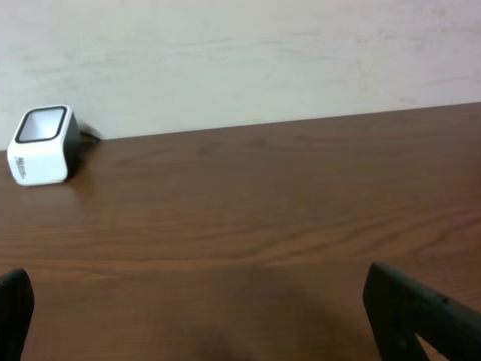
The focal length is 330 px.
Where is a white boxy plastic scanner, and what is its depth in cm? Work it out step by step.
Location: (43, 148)
Edge pixels: (8, 150), (80, 141)
Apparent size = √((80 - 8)² + (150 - 141)²) = 73 px
Actual size ≈ 11.2 cm
Distance from the camera = focal length × actual size / apparent size = 330 × 11.2 / 73 = 50.6 cm
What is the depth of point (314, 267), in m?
0.30
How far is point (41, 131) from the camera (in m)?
0.49
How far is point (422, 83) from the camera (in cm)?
55.8
